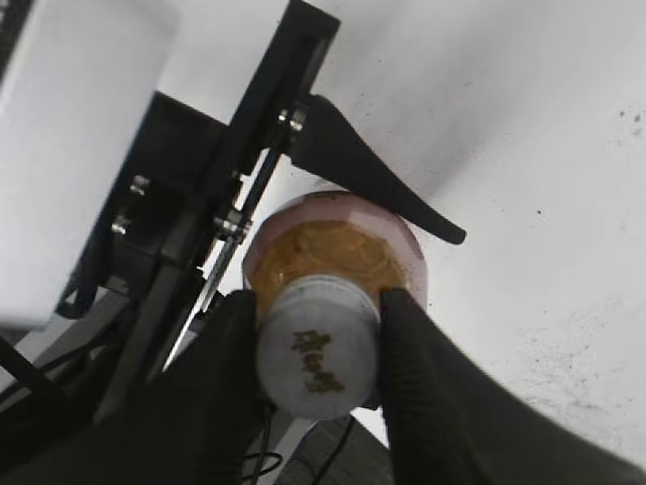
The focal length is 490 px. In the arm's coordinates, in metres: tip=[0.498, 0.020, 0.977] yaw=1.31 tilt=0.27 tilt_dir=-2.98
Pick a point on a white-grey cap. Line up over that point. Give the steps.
White-grey cap: pixel (318, 349)
Spot straight below the gripper: (320, 327)
Gap right in the picture ≈ 0.001 m
Gap up in the picture ≈ 0.000 m
Picture right, in the arm's axes = (cos(yaw), sin(yaw)) = (cos(1.31), sin(1.31)) = (0.258, 0.966)
Picture up, in the arm's axes = (-sin(yaw), cos(yaw)) = (-0.966, 0.258)
Move = gap right × picture right + gap up × picture up = 0.001 × (0.258, 0.966) + 0.000 × (-0.966, 0.258) = (0.000, 0.001) m
Target = tip + move = (0.498, 0.020) + (0.000, 0.001) = (0.498, 0.021) m
Length of the move = √(0.000² + 0.001²) = 0.001 m
Lined up already (within 0.02 m)? 0.001 < 0.02, so yes
